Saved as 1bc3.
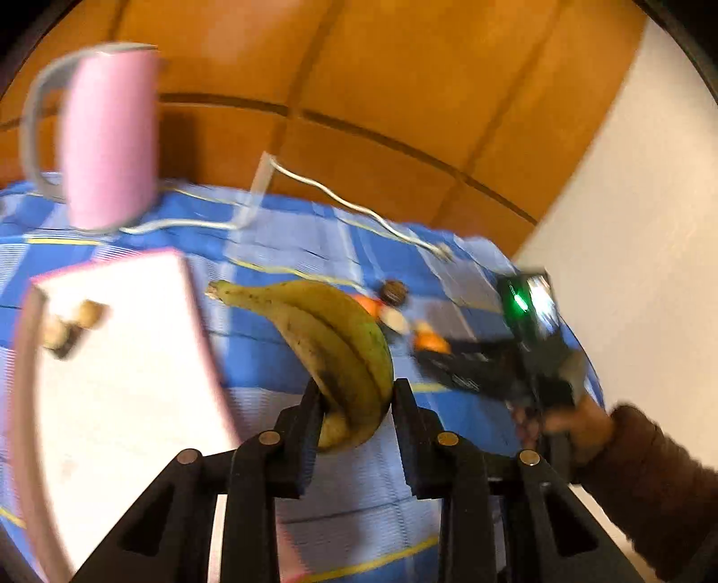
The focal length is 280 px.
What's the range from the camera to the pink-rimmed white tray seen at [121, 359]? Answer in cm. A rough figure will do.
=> 16
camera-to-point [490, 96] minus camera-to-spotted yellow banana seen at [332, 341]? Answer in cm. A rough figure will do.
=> 28
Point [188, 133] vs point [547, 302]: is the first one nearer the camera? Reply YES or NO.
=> NO
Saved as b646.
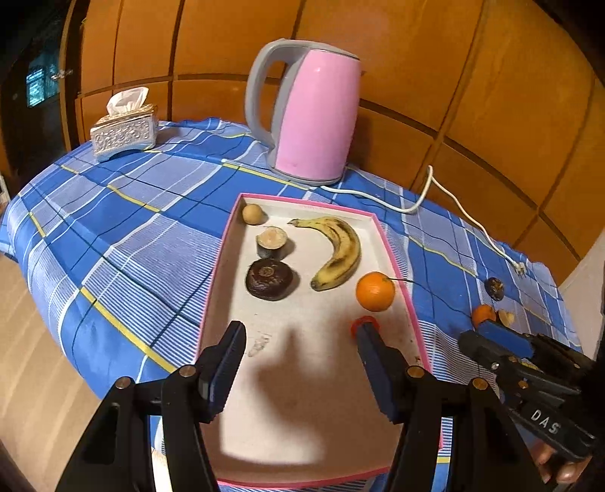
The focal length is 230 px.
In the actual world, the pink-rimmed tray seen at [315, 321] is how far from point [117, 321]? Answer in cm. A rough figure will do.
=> 19
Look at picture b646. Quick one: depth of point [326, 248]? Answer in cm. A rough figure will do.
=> 28
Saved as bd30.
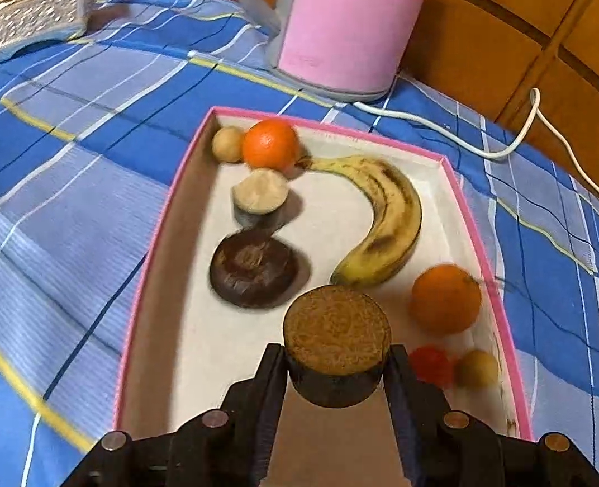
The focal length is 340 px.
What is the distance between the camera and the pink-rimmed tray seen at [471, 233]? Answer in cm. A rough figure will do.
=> 21
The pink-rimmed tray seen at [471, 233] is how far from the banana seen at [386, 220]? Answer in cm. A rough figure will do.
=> 6
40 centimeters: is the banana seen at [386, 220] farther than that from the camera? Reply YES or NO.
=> NO
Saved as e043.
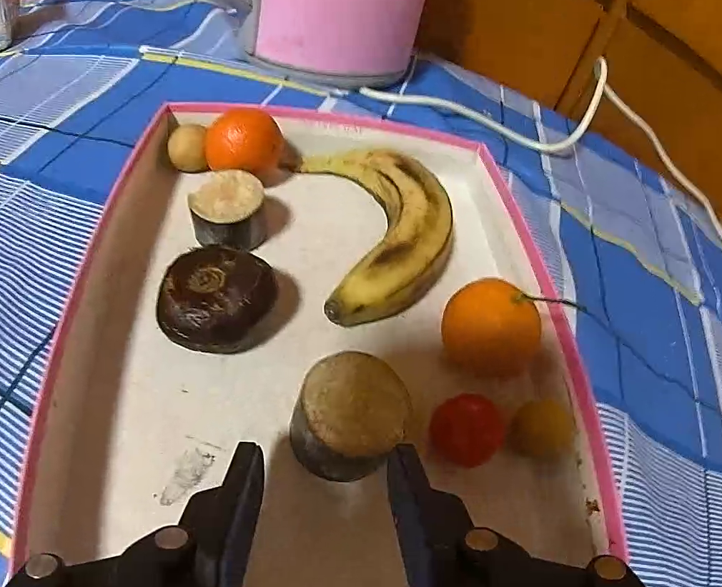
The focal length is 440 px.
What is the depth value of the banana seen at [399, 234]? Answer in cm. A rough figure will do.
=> 18
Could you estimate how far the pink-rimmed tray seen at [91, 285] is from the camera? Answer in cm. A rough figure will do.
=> 14
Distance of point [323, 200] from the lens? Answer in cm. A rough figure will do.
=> 22
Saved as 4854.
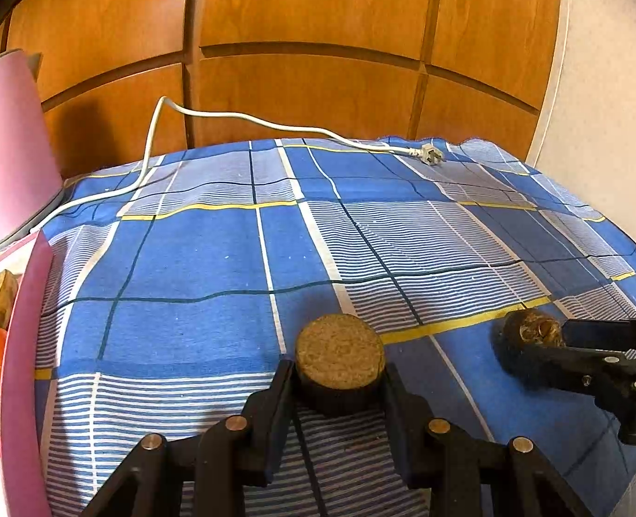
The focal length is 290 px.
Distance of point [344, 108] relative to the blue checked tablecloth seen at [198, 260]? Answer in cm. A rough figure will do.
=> 38
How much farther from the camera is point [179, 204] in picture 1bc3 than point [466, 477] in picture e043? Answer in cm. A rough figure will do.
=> 17
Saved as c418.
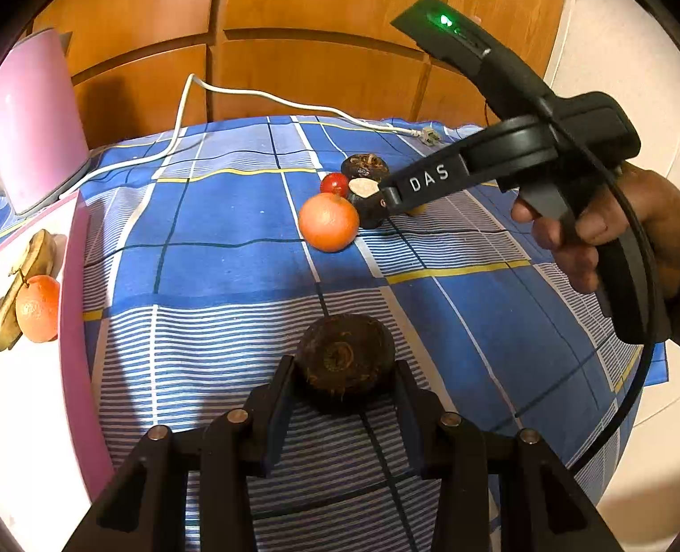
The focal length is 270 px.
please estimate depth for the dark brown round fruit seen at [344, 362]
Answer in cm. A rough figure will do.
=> 10
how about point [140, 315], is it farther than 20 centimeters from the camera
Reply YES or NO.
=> NO
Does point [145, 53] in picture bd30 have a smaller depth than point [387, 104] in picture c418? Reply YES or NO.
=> YES
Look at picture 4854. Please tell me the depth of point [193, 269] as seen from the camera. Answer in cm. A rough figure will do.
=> 17
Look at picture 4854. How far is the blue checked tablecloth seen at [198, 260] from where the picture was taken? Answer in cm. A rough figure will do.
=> 18
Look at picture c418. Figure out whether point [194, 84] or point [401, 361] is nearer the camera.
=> point [401, 361]
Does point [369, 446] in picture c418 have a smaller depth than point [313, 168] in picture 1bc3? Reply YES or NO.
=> YES
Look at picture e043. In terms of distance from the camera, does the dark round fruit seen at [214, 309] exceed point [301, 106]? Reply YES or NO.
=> NO
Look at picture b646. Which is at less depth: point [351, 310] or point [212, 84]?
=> point [351, 310]
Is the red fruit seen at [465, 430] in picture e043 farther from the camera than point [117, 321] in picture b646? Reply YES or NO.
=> NO
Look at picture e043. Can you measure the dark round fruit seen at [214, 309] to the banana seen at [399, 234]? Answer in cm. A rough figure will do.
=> 8
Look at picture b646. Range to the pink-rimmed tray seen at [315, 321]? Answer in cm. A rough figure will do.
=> 21
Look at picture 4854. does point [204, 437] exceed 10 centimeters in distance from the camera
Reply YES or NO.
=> NO
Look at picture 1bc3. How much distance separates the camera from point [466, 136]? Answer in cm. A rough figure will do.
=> 45
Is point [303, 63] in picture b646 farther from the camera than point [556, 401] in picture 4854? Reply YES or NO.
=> YES
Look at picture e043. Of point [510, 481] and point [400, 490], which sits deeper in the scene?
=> point [510, 481]
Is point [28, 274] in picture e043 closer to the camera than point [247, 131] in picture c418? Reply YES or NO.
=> YES
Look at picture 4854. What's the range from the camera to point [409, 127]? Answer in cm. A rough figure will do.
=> 48
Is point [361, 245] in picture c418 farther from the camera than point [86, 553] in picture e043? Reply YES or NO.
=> YES
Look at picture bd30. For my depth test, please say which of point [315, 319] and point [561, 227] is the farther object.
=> point [561, 227]
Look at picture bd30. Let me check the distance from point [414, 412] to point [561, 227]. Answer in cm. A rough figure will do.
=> 36
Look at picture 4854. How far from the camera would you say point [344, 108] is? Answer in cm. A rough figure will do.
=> 43
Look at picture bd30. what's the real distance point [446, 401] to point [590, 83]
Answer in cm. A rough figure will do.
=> 53
